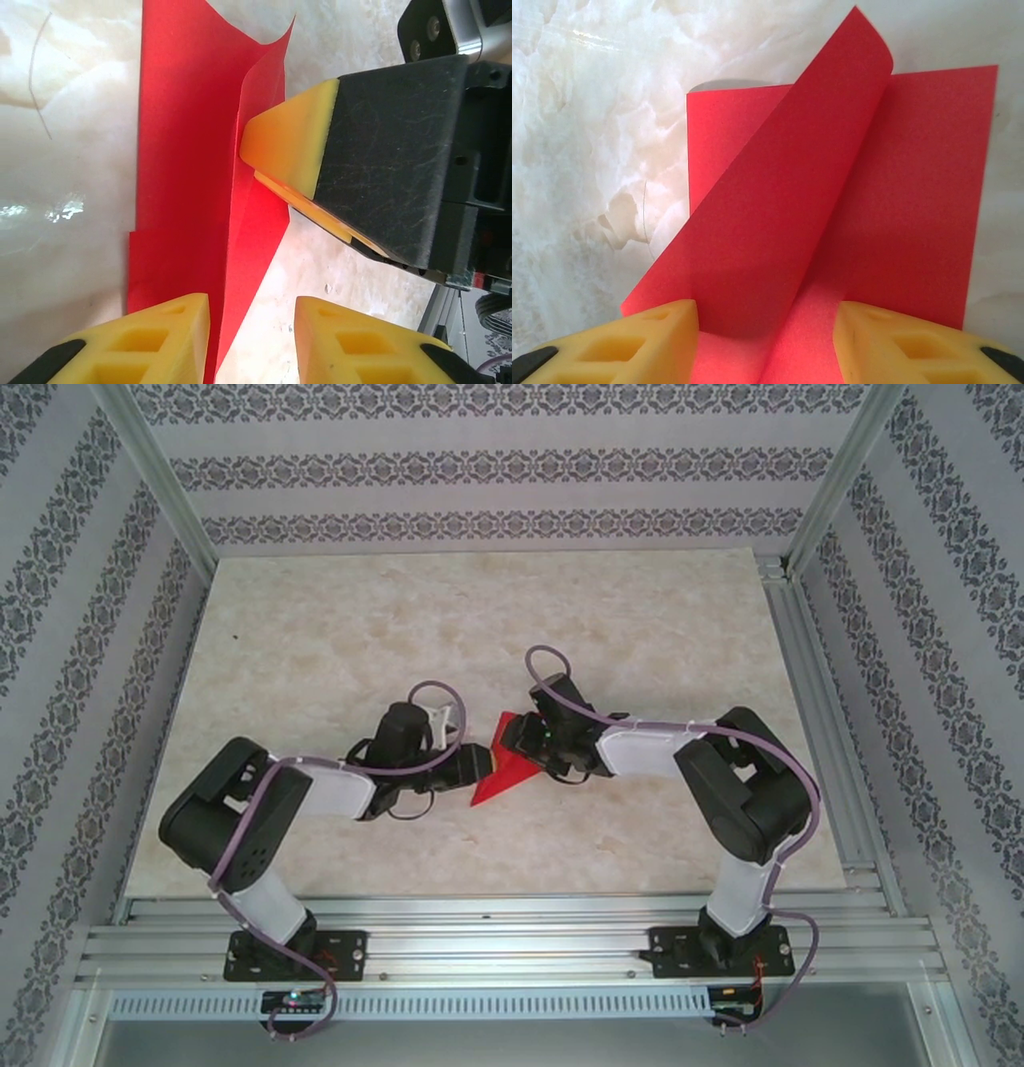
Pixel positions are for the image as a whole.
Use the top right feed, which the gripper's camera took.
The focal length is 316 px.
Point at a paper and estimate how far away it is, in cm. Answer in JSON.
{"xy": [911, 199], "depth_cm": 7.5}
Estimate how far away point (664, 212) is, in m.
0.134
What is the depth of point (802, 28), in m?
0.085
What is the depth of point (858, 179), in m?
0.080
